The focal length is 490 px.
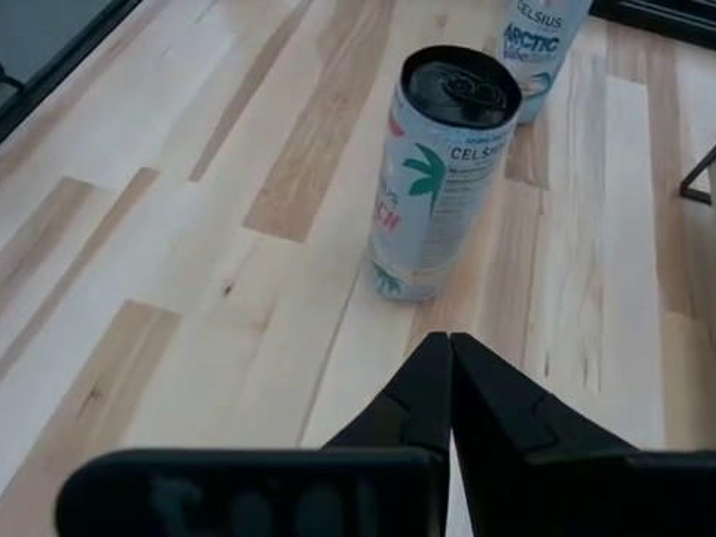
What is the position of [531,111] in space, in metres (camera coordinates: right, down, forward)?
(0.154, -0.139, 0.415)

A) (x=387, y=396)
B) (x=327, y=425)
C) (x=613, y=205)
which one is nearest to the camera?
(x=387, y=396)

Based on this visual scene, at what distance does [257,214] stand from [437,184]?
0.17 meters

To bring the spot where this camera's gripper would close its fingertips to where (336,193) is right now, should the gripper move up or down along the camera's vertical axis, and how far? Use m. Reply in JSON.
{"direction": "up", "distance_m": 0.076}

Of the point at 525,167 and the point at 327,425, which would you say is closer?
the point at 327,425

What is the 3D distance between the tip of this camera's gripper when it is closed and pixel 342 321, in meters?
0.21

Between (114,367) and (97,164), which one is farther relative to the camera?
(97,164)

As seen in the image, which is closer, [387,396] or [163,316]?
[387,396]

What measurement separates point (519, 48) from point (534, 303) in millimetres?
199

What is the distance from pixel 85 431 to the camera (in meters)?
0.27

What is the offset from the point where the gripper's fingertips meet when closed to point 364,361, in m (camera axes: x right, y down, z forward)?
(-0.016, 0.039, 0.196)

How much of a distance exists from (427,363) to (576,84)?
476mm

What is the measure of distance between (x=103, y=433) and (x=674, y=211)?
1.463 feet

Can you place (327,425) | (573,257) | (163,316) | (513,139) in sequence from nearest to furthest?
(327,425) → (163,316) → (573,257) → (513,139)

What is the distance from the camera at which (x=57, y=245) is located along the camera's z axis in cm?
33.5

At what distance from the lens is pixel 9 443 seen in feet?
0.88

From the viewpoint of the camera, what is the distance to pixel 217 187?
1.207ft

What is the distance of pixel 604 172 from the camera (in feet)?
1.33

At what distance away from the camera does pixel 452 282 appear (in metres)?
0.34

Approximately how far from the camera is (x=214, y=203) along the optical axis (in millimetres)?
360

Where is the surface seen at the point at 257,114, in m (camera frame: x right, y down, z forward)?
(-0.082, -0.128, 0.411)

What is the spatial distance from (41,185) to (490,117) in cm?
31.8

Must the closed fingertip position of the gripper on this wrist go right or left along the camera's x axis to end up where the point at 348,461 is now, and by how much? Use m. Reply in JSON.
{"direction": "left", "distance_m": 0.022}

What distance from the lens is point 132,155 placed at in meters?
0.38

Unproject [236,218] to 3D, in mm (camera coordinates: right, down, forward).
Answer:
(-86, -36, 355)

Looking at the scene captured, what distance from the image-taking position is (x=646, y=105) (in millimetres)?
459

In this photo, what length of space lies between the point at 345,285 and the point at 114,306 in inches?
5.67
